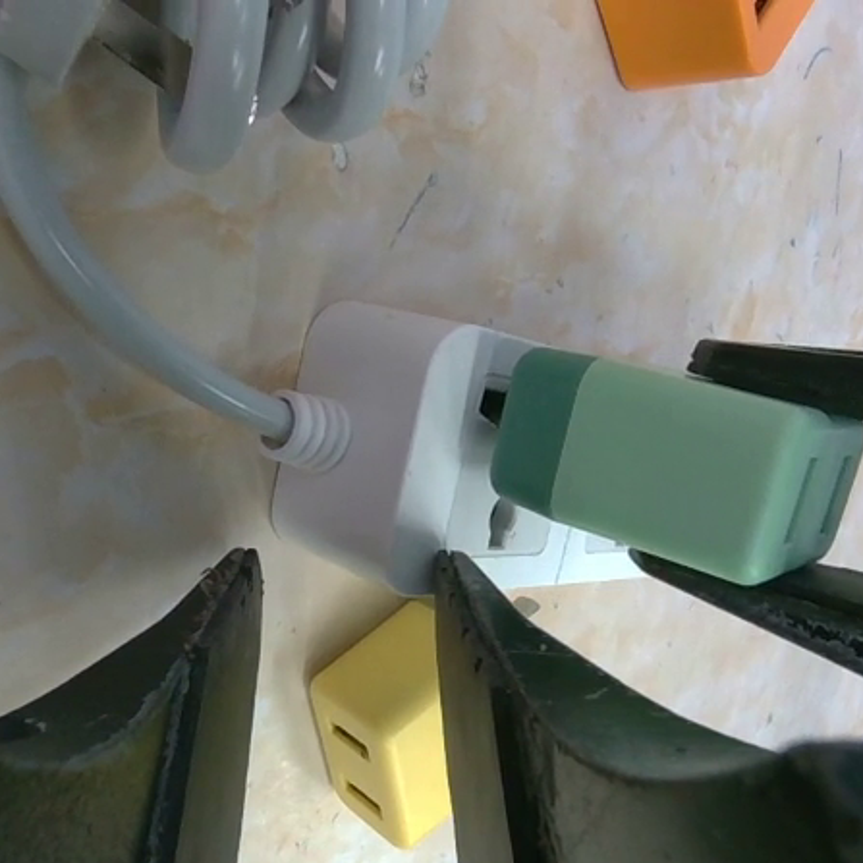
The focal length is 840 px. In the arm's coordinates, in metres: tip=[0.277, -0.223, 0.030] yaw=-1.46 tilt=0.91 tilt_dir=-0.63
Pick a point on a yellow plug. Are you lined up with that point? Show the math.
Yellow plug: pixel (375, 694)
Spot straight below the gripper: (346, 571)
Gap right in the picture ≈ 0.013 m
Gap up in the picture ≈ -0.031 m
Picture right, in the arm's axes = (cos(yaw), sin(yaw)) = (cos(-1.46), sin(-1.46)) = (0.111, -0.994)
Picture up, in the arm's axes = (-sin(yaw), cos(yaw)) = (0.994, 0.111)
Move = gap right · picture right + gap up · picture up = 0.013 · (0.111, -0.994) + (-0.031) · (0.994, 0.111) = (-0.029, -0.016) m
Goal = tip + move = (0.277, -0.223) + (-0.029, -0.016) = (0.248, -0.239) m
Distance to move = √((-0.029)² + (-0.016)²) = 0.033 m
Lined up (within 0.02 m)? 0.033 ≥ 0.02, so no
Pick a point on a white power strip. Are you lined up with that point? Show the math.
White power strip: pixel (396, 506)
Spot straight below the gripper: (346, 571)
Gap right in the picture ≈ 0.002 m
Gap up in the picture ≈ 0.014 m
Picture right, in the arm's axes = (cos(yaw), sin(yaw)) = (cos(-1.46), sin(-1.46)) = (0.111, -0.994)
Picture up, in the arm's axes = (-sin(yaw), cos(yaw)) = (0.994, 0.111)
Move = gap right · picture right + gap up · picture up = 0.002 · (0.111, -0.994) + 0.014 · (0.994, 0.111) = (0.014, 0.000) m
Goal = tip + move = (0.277, -0.223) + (0.014, 0.000) = (0.291, -0.223) m
Distance to move = √(0.014² + 0.000²) = 0.014 m
Lined up (within 0.02 m)? 0.014 < 0.02, so yes
